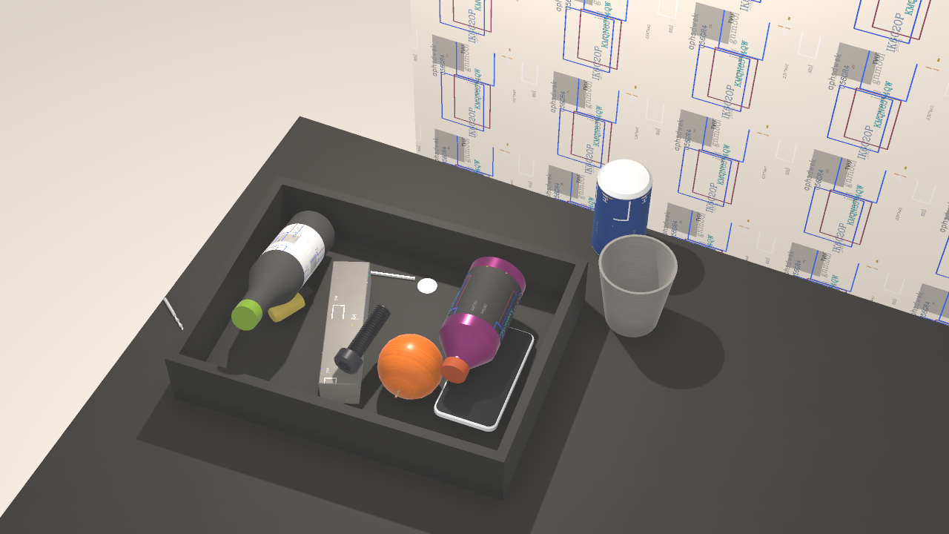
- farther from lens, pixel (159, 164) or the bottle at (480, 316): Pixel (159, 164).
- farther from lens, the coin at (427, 286) or pixel (451, 153): Pixel (451, 153).
- farther from lens, pixel (526, 386) or pixel (635, 78): Pixel (635, 78).
- lens-to-can at (620, 202) distance: 1.82 meters.
- depth of pixel (401, 467): 1.71 meters.
- camera range to pixel (357, 279): 1.84 meters.
- pixel (373, 274) depth: 1.89 meters.
